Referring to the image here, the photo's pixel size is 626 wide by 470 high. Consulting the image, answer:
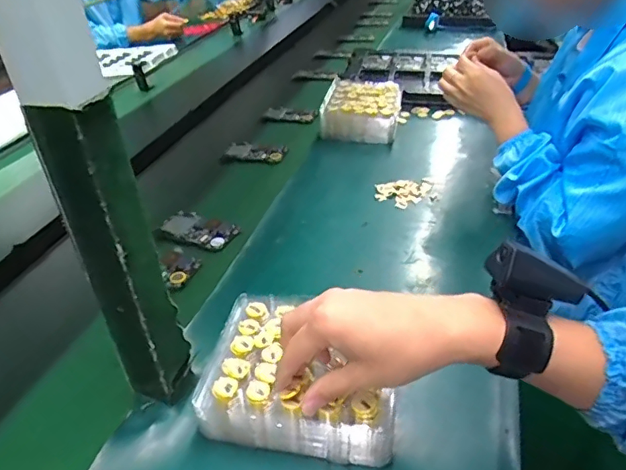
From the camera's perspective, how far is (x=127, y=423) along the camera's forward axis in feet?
1.57

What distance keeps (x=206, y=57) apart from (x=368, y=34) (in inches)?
22.14

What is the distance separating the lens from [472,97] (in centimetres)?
74.7

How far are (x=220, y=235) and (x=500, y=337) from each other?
0.48m

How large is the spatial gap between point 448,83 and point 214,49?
1233 mm

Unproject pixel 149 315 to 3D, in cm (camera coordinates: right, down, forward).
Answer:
(-13.7, 6.8, 42.8)

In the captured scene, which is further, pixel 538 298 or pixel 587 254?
pixel 587 254

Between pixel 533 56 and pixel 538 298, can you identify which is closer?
pixel 538 298

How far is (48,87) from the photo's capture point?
316 millimetres

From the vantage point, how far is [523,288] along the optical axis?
0.37 metres

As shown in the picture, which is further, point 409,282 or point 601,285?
point 601,285

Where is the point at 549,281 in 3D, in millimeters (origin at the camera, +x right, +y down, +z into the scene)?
(173, 34, 371)

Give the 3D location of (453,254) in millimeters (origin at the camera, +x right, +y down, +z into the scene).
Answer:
(193, 27, 696)

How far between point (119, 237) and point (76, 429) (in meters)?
0.24

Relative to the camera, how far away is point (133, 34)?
1796 millimetres

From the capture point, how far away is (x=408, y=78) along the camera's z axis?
1.24 m

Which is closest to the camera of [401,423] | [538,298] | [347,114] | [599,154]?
[538,298]

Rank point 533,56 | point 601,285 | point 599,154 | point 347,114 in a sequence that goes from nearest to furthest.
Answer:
point 599,154, point 601,285, point 347,114, point 533,56

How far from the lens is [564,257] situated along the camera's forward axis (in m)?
0.69

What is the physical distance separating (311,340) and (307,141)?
67.1 cm

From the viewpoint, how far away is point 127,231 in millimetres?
386

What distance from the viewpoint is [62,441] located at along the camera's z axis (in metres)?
0.49

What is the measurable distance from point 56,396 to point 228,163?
56.6 centimetres
